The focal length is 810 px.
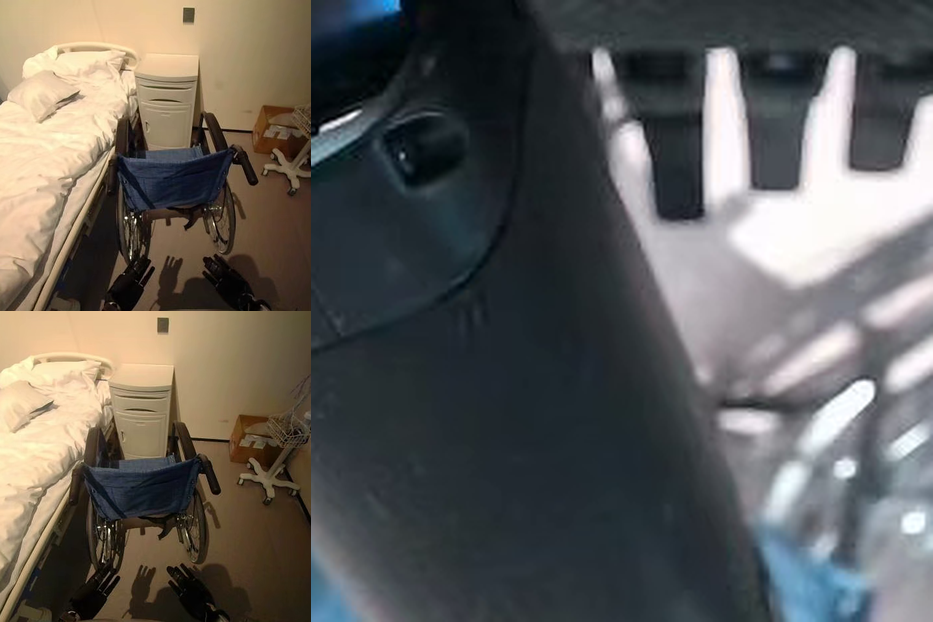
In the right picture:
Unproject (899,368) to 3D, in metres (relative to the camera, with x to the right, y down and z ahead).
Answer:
(0.259, 0.054, 0.733)

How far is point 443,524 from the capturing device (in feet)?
0.222

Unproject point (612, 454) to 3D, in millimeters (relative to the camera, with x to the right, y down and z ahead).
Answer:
(-1, 12, 68)

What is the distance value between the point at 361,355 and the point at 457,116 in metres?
0.018

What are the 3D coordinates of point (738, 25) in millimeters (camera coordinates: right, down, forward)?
(12, -30, 83)

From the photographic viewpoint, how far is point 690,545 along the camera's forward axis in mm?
76

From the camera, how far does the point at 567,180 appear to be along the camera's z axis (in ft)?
0.205

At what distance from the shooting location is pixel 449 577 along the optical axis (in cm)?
7.1

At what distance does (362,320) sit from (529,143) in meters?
0.017

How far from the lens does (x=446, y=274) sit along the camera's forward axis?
2.26 inches

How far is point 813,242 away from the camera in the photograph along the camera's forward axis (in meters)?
0.713

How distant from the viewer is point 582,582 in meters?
0.073

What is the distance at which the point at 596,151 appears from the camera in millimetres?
68

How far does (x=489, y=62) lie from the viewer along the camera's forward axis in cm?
5.9

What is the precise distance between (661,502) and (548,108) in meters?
0.036
